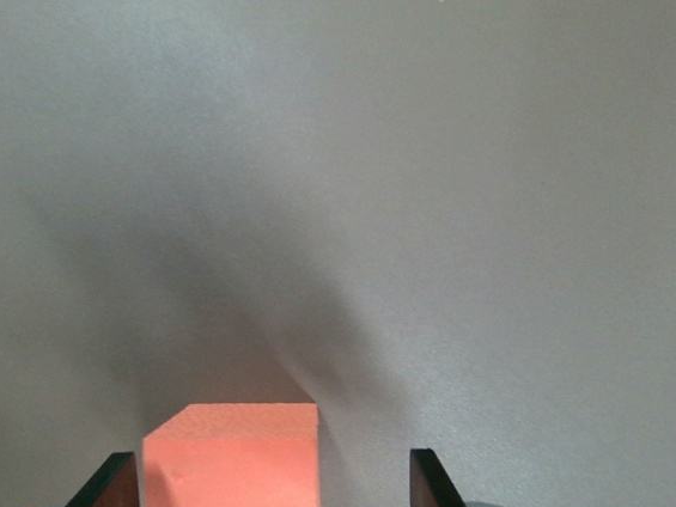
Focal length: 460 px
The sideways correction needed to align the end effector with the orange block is 1.4 cm left.
